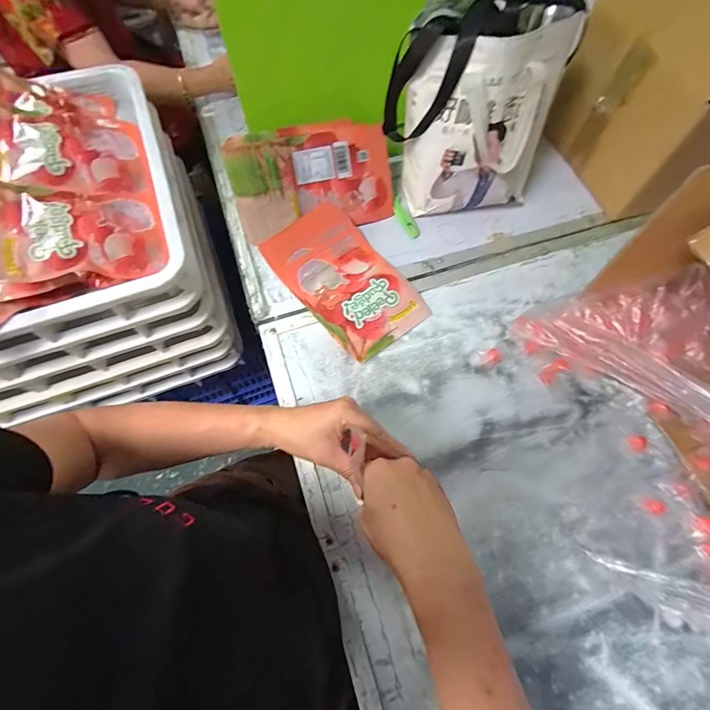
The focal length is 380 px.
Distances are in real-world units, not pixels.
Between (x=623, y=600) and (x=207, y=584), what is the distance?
21.81 inches

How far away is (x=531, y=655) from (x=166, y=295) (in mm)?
669

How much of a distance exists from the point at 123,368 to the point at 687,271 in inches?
34.78

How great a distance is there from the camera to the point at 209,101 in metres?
0.84

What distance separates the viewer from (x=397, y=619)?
46.4 centimetres

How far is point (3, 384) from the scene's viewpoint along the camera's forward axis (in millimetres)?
578

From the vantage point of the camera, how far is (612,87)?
646 millimetres

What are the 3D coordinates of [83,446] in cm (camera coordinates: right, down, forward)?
(-27.5, 9.3, 38.9)

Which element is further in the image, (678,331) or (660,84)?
(660,84)

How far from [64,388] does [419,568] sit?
2.153ft

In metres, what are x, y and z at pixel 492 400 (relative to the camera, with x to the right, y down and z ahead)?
(0.209, 0.069, 0.581)

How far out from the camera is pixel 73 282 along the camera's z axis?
1.708ft

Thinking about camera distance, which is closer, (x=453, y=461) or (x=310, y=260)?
(x=453, y=461)

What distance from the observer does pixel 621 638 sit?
45.9 centimetres

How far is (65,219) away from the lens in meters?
0.52

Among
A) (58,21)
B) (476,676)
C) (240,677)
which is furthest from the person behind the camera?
(58,21)

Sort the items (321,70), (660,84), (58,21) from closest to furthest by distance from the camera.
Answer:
(660,84) < (58,21) < (321,70)

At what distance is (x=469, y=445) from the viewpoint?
1.820ft

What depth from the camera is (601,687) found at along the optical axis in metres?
0.44

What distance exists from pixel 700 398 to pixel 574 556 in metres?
0.25

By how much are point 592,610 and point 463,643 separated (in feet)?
1.12

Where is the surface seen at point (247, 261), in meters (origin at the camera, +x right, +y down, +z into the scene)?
(-0.194, -0.170, 0.694)

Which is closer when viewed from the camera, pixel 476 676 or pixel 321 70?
pixel 476 676
